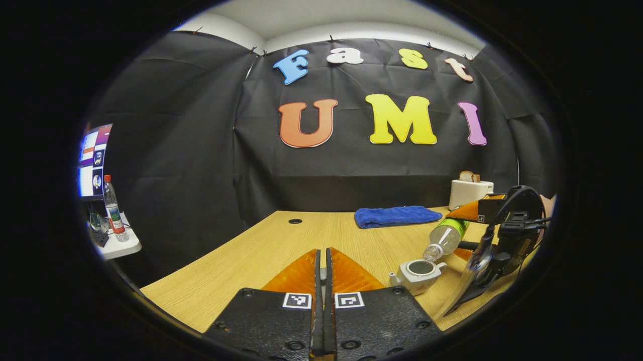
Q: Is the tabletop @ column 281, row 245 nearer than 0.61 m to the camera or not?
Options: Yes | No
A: Yes
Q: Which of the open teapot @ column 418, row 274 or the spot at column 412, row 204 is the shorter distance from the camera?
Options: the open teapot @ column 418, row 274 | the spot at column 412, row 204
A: the open teapot @ column 418, row 274
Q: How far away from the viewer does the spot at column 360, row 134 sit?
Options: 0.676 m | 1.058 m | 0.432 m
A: 0.676 m
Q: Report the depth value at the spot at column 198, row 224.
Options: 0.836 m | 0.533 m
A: 0.533 m
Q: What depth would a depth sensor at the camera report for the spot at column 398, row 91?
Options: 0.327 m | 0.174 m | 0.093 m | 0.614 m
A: 0.614 m
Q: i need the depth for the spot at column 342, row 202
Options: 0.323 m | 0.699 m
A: 0.699 m
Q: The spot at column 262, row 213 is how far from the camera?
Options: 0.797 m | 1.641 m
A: 0.797 m
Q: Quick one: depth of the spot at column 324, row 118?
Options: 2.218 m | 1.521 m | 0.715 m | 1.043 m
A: 0.715 m
